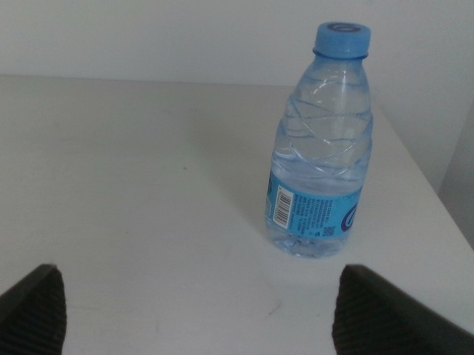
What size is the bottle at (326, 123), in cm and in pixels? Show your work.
Physical span ≈ 16.3 cm
Opposite edges: (303, 255), (344, 23)
Span in the image = sqrt((344 - 303)^2 + (255 - 23)^2) = 236 px
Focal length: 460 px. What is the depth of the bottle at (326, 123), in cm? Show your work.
Depth = focal length * physical span / span in the image = 460 * 16.3 / 236 = 31.8 cm
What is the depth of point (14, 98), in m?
0.57
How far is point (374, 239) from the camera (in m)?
0.36
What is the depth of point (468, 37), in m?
0.57
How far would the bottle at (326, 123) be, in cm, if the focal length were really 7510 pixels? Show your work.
Depth = focal length * physical span / span in the image = 7510 * 16.3 / 236 = 518.7 cm
